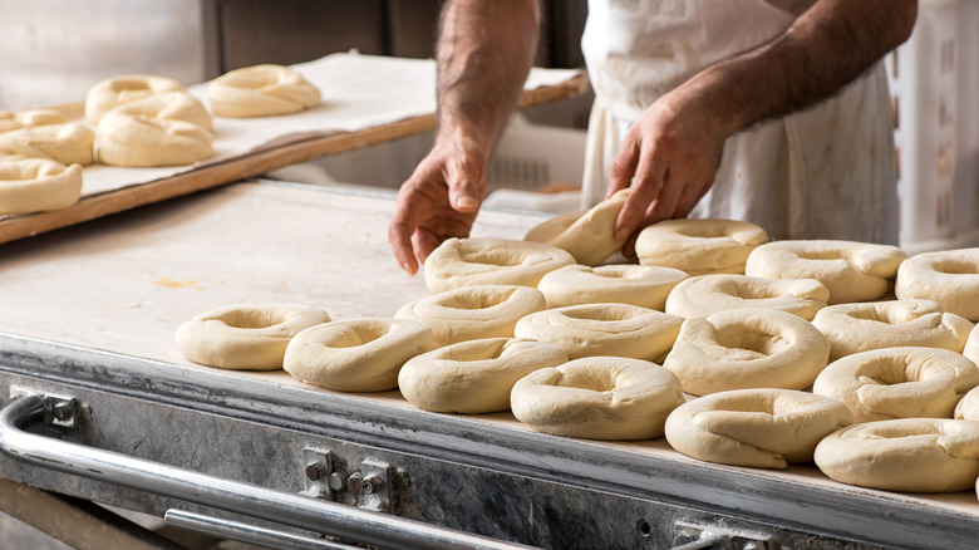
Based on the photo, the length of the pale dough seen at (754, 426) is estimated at 0.14 meters.
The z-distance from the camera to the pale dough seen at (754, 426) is 1.33 meters.
